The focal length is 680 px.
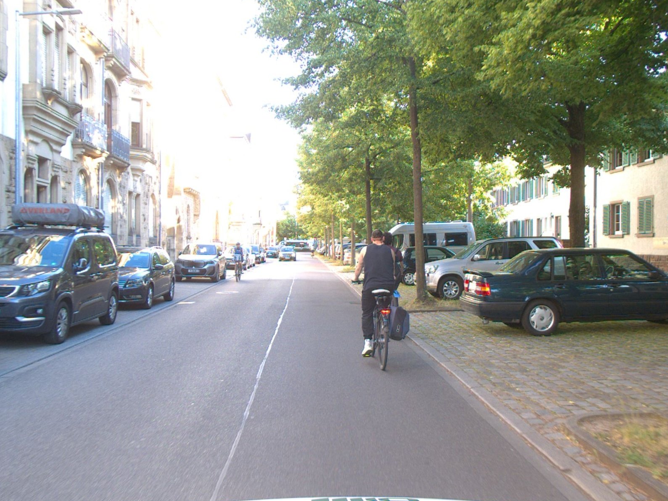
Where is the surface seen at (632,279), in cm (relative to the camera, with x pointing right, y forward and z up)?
(514, 1172, -48)

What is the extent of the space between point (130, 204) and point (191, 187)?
12.7 m

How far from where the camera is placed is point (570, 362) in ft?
29.5

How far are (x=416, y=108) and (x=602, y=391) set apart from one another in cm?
1091

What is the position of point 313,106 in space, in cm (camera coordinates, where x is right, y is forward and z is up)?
(-55, 1804, 364)

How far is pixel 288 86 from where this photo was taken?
1463 cm

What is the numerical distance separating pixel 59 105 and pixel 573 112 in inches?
638

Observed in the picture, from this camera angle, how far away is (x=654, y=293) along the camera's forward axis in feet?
38.0

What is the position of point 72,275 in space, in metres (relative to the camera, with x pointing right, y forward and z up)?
(-4.31, 11.17, -0.40)

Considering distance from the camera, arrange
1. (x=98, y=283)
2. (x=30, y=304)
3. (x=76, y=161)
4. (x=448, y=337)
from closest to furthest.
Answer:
(x=30, y=304)
(x=448, y=337)
(x=98, y=283)
(x=76, y=161)

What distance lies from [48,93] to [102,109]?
672 centimetres

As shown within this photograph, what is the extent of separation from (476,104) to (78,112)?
39.8 feet

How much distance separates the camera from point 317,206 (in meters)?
56.0

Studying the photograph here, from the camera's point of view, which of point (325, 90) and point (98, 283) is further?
point (325, 90)

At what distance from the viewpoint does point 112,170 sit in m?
26.8

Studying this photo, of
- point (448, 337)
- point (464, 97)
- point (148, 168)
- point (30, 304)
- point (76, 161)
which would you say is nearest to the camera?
point (30, 304)

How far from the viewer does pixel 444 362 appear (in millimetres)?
9361

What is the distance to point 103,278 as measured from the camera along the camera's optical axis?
41.6 ft

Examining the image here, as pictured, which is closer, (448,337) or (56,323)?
(56,323)

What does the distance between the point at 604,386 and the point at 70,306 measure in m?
8.16

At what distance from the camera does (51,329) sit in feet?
33.8

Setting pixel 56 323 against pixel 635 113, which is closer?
pixel 56 323

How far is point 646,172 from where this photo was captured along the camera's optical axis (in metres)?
27.8
